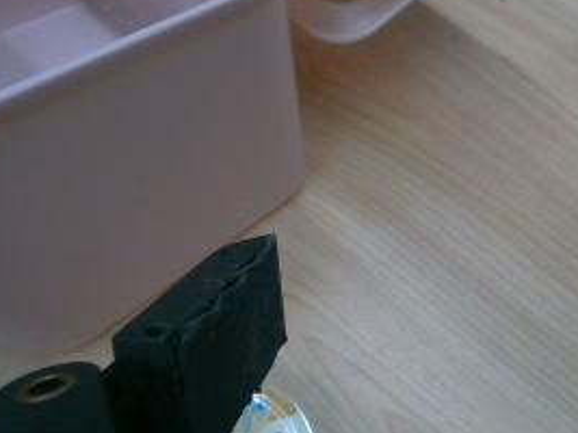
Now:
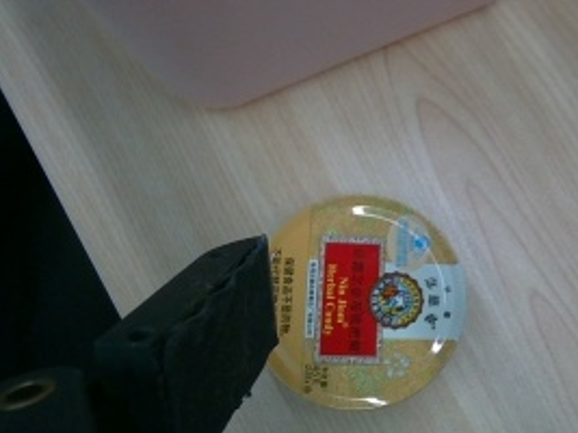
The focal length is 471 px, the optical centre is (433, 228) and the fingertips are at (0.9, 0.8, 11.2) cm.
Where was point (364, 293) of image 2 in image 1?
out of view
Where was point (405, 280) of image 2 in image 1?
out of view
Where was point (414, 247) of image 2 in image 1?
[256, 411]
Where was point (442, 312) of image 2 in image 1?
out of view
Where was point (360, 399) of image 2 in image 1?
out of view
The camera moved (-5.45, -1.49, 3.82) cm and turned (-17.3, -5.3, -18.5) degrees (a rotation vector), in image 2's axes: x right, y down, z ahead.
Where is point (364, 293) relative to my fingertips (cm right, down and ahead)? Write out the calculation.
In image 1: out of view, so can't triangulate
Estimated depth ≈ 15.3 cm
Right of the camera = (x - centre x) * depth / focal length = (364 - 433) * 15.3 / 471 = -2.2 cm
Down from the camera = (y - centre y) * depth / focal length = (293 - 228) * 15.3 / 471 = 2.1 cm
From the fingertips = (right, down, depth) - fingertips = (-2.2, 2.1, 15.3) - (0.9, 0.8, 11.2) = (-3.1, 1.3, 4.1) cm
Between the fingers? no
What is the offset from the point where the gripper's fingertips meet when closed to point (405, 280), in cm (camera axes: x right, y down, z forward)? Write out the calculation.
In image 1: out of view, so can't triangulate
Estimated depth ≈ 15.6 cm
Right of the camera = (x - centre x) * depth / focal length = (405 - 433) * 15.6 / 471 = -0.9 cm
Down from the camera = (y - centre y) * depth / focal length = (280 - 228) * 15.6 / 471 = 1.7 cm
From the fingertips = (right, down, depth) - fingertips = (-0.9, 1.7, 15.6) - (0.9, 0.8, 11.2) = (-1.8, 0.9, 4.4) cm
Between the fingers? no
